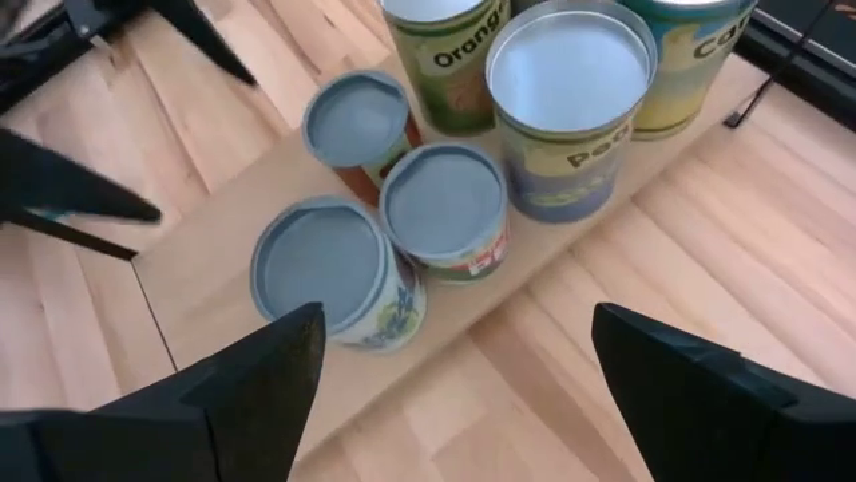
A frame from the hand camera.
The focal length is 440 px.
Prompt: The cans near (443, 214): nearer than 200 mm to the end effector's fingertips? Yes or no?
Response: Yes.

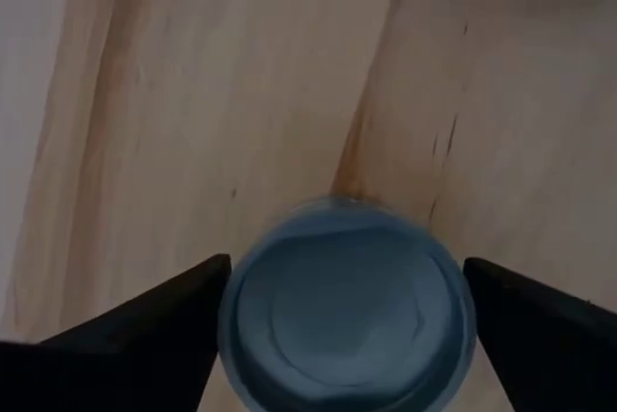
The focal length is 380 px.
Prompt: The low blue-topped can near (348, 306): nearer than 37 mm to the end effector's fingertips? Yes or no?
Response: Yes.

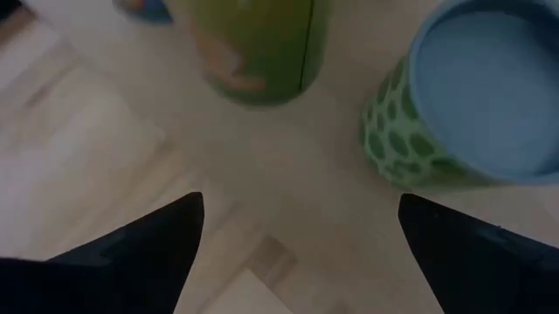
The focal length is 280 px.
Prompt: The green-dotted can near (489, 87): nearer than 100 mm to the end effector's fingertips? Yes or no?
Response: Yes.

